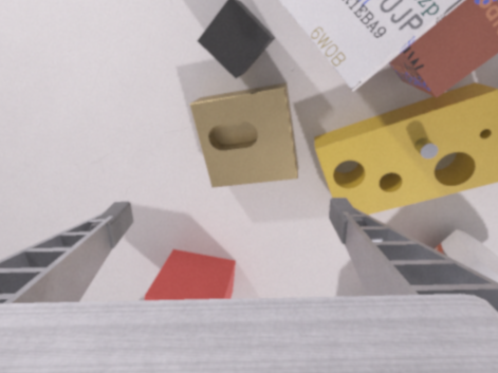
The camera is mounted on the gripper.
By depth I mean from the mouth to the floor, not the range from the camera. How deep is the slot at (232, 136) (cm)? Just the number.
1.5
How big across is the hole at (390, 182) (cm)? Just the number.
1.7
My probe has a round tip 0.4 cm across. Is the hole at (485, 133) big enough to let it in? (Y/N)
Y
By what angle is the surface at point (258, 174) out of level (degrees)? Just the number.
0
